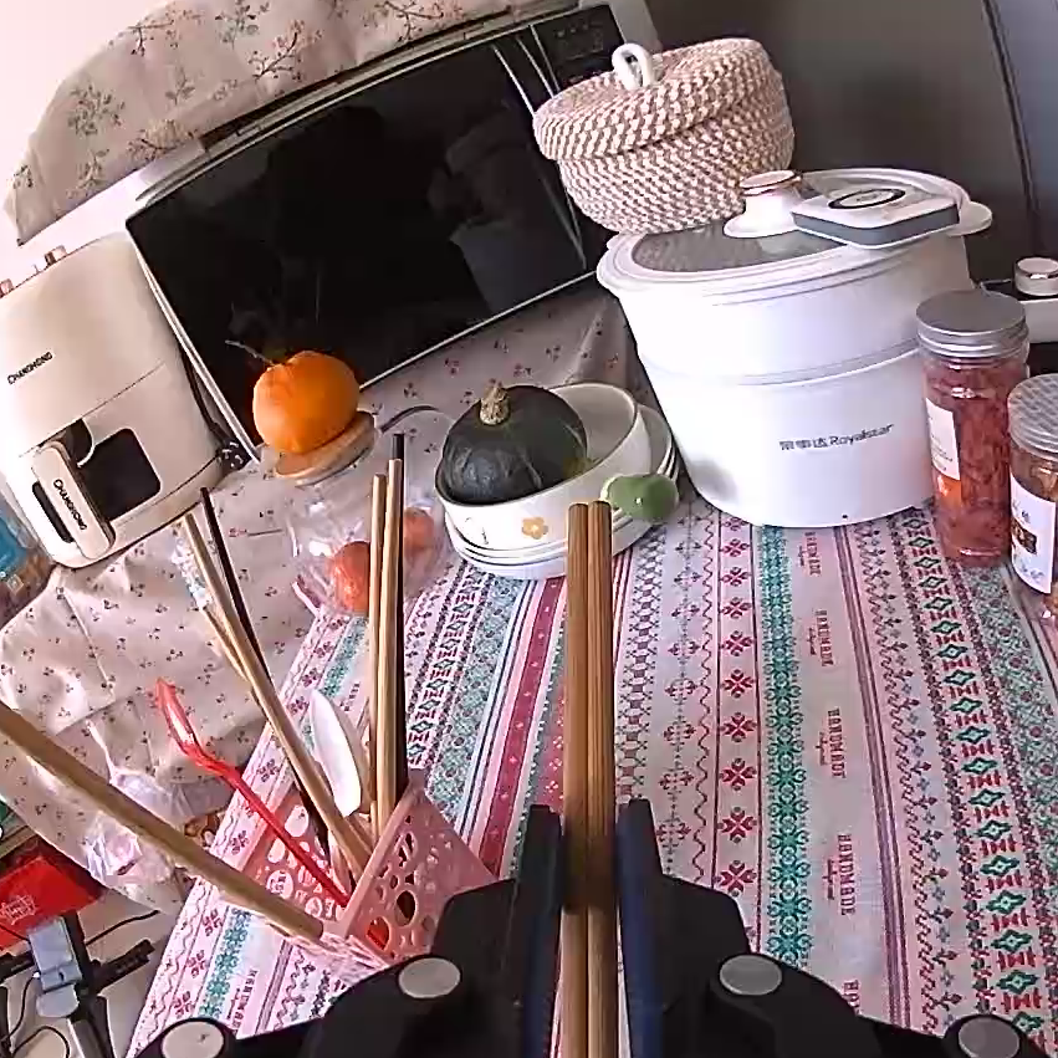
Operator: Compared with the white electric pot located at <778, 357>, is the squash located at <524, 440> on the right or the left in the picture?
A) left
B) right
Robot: A) left
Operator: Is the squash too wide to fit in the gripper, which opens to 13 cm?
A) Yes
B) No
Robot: B) No
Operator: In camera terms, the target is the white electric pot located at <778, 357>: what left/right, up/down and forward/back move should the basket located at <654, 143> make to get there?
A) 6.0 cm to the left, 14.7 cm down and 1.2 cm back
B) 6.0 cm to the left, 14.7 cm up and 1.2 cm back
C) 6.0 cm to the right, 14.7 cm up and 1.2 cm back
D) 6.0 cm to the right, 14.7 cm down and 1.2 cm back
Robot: D) 6.0 cm to the right, 14.7 cm down and 1.2 cm back
